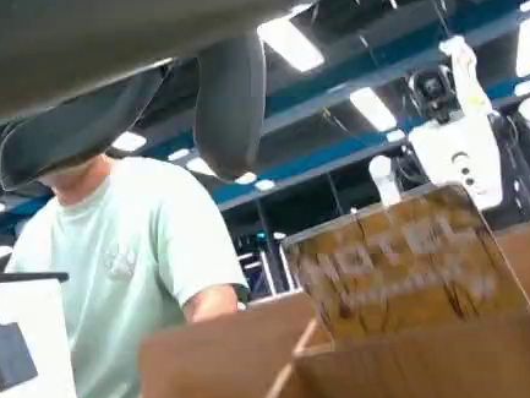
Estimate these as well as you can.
Input: Measure the width of the brown card from the image. No need to be exact. Say it as you would aloud.
Output: Four centimetres.
Input: Tell me the actual length of the brown card. No need to be exact. Say it as you would aloud.
Output: Six centimetres.
